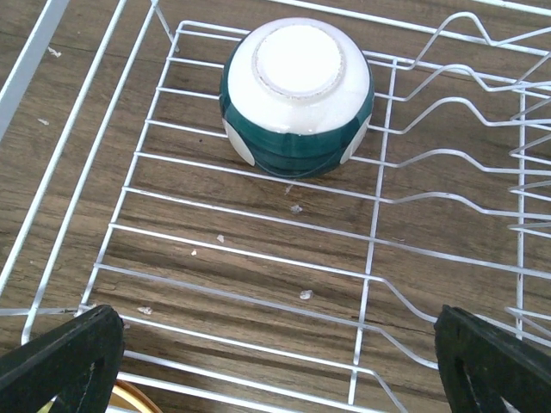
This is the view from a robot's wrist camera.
- From which side should air be blown at the dish rack near <530, 171> to move it away from the photo's middle, right or left?
A: right
B: left
- B
- With the camera turning rightward, would whatever is at the centre of the current view leave the shot earlier or later than the dish rack near <530, 171>?
A: earlier
B: later
- A
